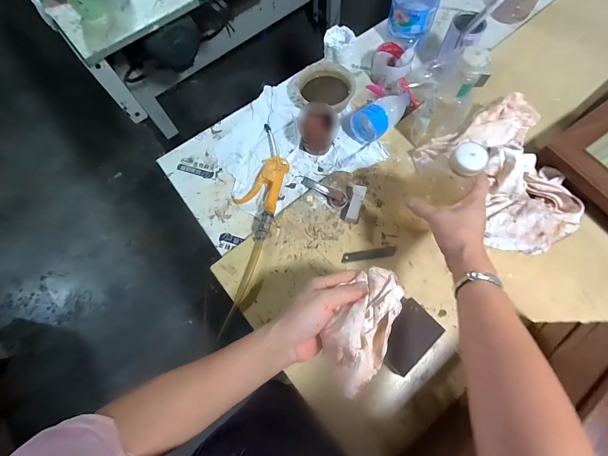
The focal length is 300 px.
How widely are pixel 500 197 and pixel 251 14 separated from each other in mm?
1409

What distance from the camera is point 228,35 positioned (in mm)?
1387

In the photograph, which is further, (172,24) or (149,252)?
(149,252)

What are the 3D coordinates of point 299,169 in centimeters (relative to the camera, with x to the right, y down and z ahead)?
(-0.8, -12.1, 60.9)

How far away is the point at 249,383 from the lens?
33.4 centimetres

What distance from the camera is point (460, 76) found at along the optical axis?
441 mm

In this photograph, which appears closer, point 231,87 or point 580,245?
point 580,245

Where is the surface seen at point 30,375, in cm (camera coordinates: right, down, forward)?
(-132.5, 71.4, 143.8)

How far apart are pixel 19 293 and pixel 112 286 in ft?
1.552

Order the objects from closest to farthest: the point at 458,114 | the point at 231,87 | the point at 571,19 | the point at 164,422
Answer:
1. the point at 164,422
2. the point at 458,114
3. the point at 571,19
4. the point at 231,87

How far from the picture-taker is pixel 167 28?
82.3 cm

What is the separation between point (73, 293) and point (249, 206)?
4.704 ft

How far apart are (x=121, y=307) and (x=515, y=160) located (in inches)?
67.24

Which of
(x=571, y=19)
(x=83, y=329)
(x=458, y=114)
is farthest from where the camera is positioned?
(x=83, y=329)

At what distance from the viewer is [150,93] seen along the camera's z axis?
1.303m

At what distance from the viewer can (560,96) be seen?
0.632 meters

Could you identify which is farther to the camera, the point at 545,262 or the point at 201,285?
the point at 201,285

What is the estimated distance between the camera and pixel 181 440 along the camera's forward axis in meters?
0.313

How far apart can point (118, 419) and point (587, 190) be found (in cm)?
76.9

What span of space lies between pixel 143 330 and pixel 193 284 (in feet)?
1.114

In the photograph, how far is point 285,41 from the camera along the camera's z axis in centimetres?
185.3

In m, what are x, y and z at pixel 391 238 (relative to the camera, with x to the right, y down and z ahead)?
(0.162, 0.020, 0.545)

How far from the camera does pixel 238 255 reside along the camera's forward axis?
544 millimetres
